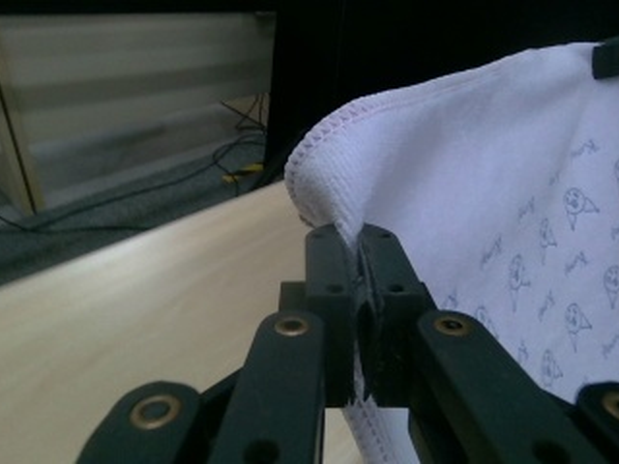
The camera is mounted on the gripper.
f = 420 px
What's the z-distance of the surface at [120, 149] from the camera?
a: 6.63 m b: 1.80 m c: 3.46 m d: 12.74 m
b
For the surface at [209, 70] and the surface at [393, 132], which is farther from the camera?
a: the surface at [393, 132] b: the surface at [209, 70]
b
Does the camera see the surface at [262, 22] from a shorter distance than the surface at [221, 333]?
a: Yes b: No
b
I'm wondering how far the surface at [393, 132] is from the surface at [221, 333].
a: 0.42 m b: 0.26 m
b
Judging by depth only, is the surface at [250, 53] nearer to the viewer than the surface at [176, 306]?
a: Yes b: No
b
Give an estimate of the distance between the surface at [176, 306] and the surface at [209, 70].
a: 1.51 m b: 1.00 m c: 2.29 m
a
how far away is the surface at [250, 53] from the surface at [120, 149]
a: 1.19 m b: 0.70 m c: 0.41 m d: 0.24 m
b
